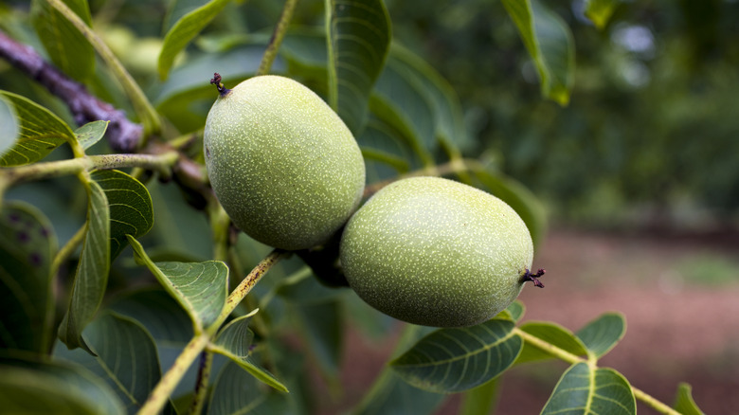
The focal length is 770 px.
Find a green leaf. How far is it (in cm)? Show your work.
Position in the image: (89, 270)
Edges: (72, 348), (102, 190)
Apparent size = √((102 - 72)² + (348 - 190)²) = 161 px
Physical size ≈ 3.8 cm
Depth = focal length · physical size / apparent size = 770 · 3.8 / 161 = 18.2 cm
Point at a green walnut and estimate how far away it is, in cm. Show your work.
Position in the image: (437, 253)
Edges: (342, 243), (543, 270)
Apparent size = √((543 - 342)² + (270 - 243)²) = 203 px
Physical size ≈ 5.2 cm
Depth = focal length · physical size / apparent size = 770 · 5.2 / 203 = 19.7 cm
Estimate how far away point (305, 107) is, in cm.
19.9
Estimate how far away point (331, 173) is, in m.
0.200
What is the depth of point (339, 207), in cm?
20.5
